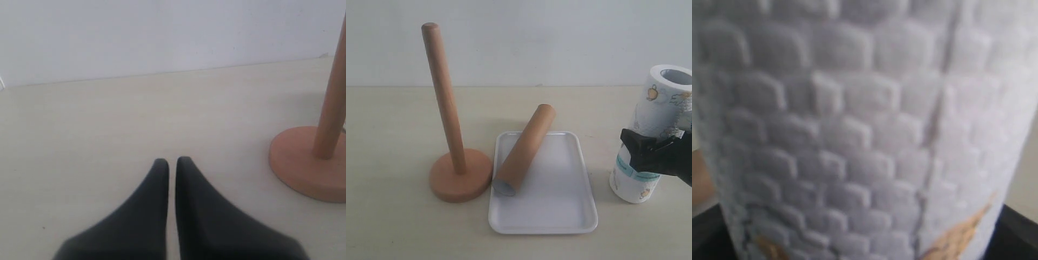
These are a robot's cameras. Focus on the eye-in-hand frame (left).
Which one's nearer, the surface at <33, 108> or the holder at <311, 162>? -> the holder at <311, 162>
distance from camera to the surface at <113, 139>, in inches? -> about 17.8 in
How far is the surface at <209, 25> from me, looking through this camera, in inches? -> about 23.9 in
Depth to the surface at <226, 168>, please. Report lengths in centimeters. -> about 36.8 cm
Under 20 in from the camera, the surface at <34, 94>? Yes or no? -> no
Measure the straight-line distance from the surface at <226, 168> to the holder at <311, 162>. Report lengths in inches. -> about 4.1 in
